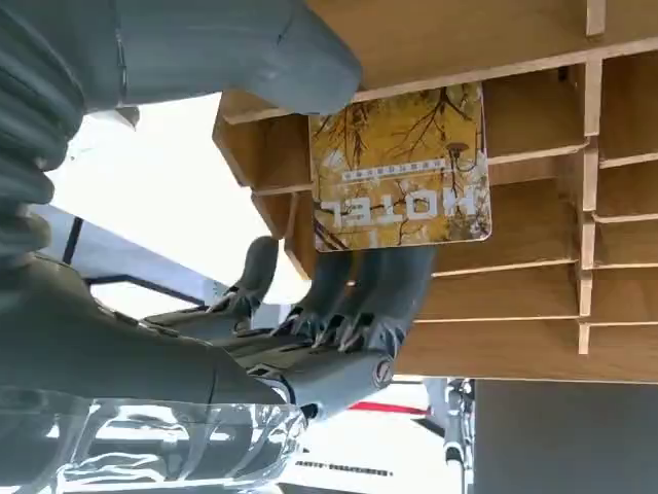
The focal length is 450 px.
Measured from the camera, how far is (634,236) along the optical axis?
0.464 feet

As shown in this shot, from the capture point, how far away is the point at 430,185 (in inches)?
5.21

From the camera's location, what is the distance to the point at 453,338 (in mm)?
206

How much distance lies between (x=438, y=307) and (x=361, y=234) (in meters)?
0.066

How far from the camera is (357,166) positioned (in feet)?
0.468

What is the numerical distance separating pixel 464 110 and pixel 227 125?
7.6 centimetres

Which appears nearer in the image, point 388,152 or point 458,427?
point 388,152

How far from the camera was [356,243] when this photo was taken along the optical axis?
0.464 feet

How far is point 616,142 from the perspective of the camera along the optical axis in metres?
0.118

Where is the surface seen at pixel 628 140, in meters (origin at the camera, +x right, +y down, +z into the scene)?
(0.082, -0.029, 0.116)

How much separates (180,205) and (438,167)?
12.06 inches

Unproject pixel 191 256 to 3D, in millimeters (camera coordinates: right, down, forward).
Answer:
(-165, 12, 547)

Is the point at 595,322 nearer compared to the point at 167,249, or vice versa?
the point at 595,322

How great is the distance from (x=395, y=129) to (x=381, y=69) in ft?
0.071

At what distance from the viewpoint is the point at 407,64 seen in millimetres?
118

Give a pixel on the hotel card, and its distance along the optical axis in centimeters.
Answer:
(400, 170), 13.7 centimeters

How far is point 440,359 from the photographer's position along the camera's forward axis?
206 mm
